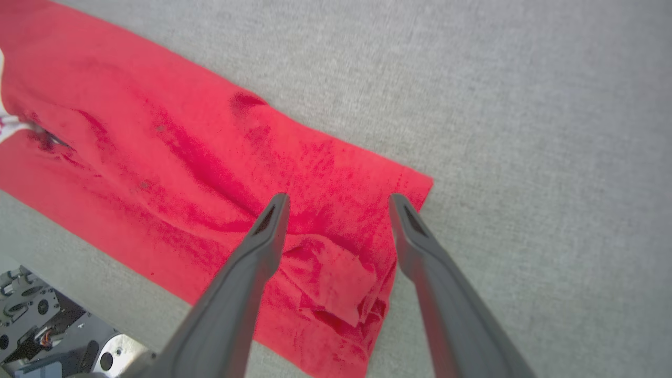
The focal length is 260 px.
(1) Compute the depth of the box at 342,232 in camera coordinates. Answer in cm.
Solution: I don't see the box anywhere in the frame.
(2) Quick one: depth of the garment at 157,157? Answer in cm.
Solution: About 16.6cm
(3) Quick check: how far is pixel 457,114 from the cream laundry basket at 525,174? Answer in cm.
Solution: There isn't a cream laundry basket in this view.
